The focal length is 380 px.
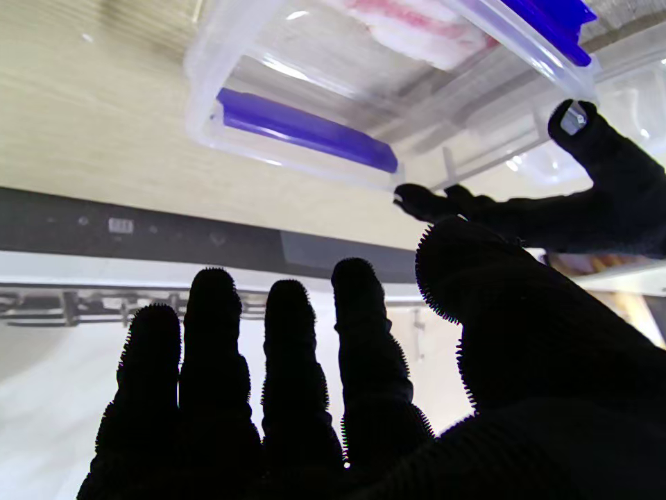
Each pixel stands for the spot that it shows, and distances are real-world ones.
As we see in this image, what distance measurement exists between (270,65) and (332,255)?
426 mm

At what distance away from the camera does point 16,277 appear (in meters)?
0.348

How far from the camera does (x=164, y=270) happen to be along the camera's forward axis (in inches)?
17.68

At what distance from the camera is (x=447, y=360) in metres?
0.776

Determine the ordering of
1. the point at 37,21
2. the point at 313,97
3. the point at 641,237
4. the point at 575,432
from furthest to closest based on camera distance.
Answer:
the point at 313,97, the point at 641,237, the point at 37,21, the point at 575,432

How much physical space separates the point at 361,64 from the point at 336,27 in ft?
0.119

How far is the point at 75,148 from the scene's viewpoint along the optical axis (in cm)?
31.3

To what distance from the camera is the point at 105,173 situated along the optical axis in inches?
14.14

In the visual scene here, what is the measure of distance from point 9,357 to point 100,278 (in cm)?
10.8

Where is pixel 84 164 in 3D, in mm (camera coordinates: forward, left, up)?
(339, 230, 79)

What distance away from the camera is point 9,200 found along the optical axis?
365mm

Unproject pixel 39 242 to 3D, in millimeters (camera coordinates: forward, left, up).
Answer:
(371, 301, 8)

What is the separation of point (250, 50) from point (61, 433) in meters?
0.365

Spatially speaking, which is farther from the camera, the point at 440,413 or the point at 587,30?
the point at 440,413

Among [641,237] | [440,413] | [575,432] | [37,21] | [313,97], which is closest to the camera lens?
[575,432]

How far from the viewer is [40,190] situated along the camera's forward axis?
0.376 metres

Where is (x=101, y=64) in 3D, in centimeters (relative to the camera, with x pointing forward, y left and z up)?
(23.0, 14.5, 11.6)

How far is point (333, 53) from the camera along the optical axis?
24.3 cm

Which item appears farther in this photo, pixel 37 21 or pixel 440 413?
pixel 440 413

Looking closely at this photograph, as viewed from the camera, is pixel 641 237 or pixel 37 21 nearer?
pixel 37 21

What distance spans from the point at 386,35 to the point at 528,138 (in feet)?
0.396

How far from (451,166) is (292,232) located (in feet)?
1.106

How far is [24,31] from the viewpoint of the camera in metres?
0.201
